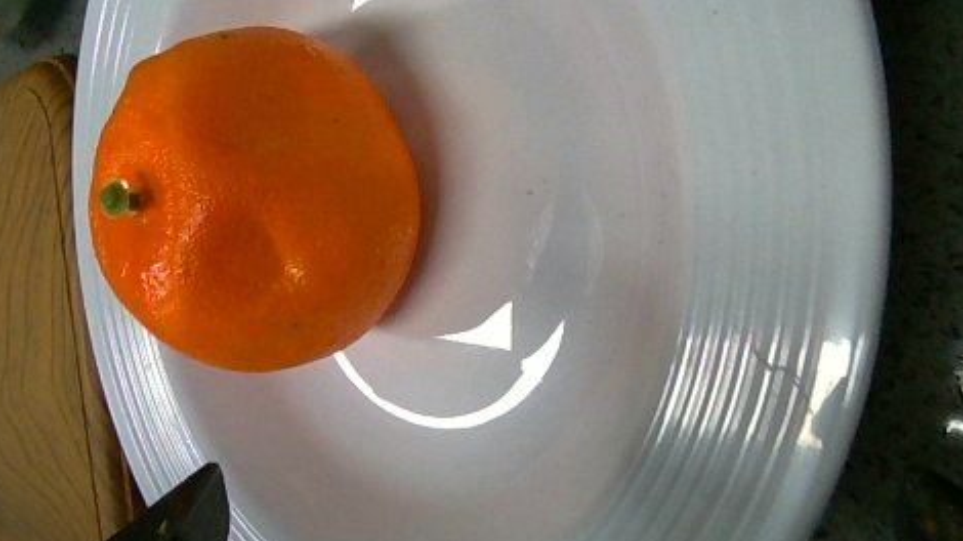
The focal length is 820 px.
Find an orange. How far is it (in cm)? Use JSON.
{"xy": [257, 212], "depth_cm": 15.4}
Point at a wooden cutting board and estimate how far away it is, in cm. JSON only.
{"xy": [7, 455], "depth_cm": 36.3}
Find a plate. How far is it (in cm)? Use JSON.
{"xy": [525, 509], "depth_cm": 16.2}
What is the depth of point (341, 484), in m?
0.201
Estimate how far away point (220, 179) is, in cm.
15.0
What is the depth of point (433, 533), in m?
0.178
